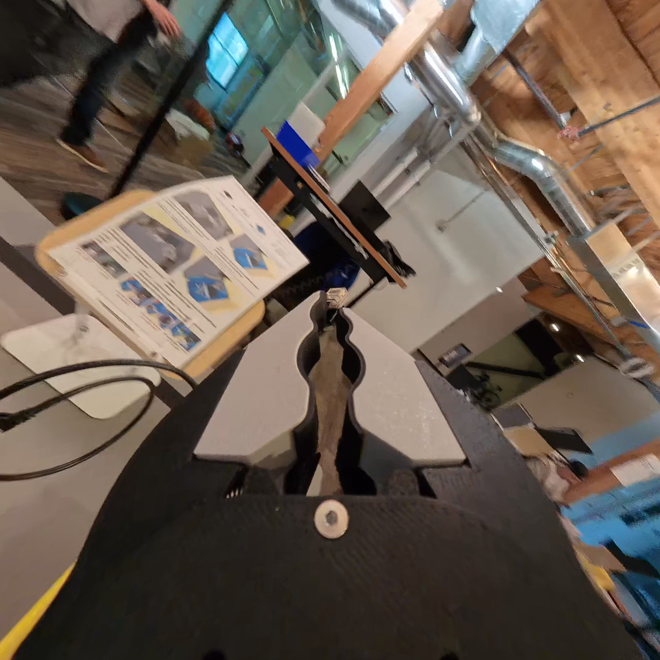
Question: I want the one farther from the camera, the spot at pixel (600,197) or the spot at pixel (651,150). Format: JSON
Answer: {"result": "spot at pixel (600,197)"}

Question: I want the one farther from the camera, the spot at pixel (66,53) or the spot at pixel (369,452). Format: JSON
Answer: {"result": "spot at pixel (66,53)"}

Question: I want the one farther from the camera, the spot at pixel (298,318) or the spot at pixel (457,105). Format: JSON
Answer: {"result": "spot at pixel (457,105)"}

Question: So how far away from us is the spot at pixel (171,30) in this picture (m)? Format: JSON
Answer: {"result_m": 1.61}

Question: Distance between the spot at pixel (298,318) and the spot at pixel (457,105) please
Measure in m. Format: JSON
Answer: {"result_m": 3.26}

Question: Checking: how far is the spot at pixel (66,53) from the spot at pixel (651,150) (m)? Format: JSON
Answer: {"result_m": 4.01}

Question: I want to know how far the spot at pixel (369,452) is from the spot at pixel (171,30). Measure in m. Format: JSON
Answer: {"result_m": 2.53}

